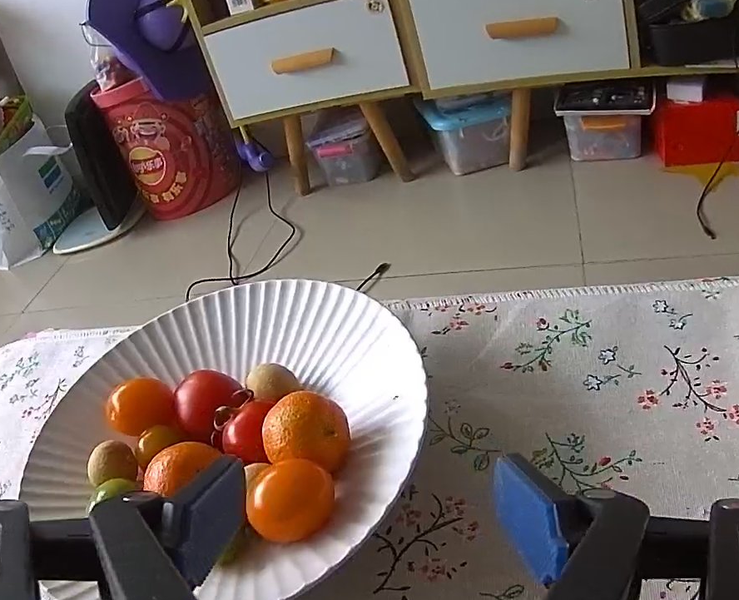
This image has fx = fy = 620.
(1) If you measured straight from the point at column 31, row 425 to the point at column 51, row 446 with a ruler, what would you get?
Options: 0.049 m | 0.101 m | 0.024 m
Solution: 0.101 m
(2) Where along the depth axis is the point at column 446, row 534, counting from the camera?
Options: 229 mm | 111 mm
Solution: 229 mm
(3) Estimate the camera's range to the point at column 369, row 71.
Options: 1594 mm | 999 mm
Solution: 999 mm
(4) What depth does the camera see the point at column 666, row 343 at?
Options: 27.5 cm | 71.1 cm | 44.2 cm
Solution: 27.5 cm
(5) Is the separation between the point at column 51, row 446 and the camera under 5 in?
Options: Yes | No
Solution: No
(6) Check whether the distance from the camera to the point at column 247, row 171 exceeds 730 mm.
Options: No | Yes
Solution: Yes
